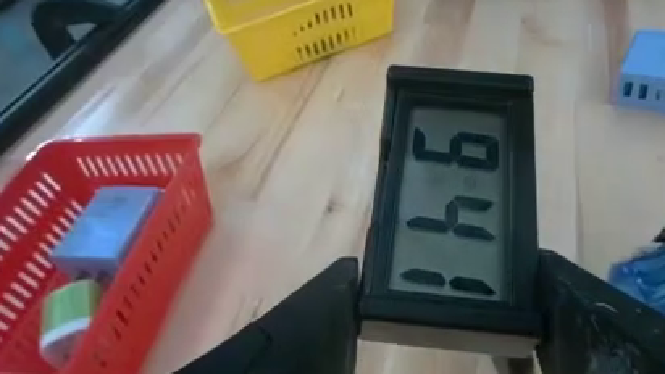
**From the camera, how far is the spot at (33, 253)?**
Around 33.2 cm.

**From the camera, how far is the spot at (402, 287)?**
Around 9.6 cm.

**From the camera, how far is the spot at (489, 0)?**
Around 46.2 cm.

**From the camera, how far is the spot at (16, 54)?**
Around 275.4 cm.

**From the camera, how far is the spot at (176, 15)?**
Around 58.9 cm.

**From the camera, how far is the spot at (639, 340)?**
Around 6.3 cm.

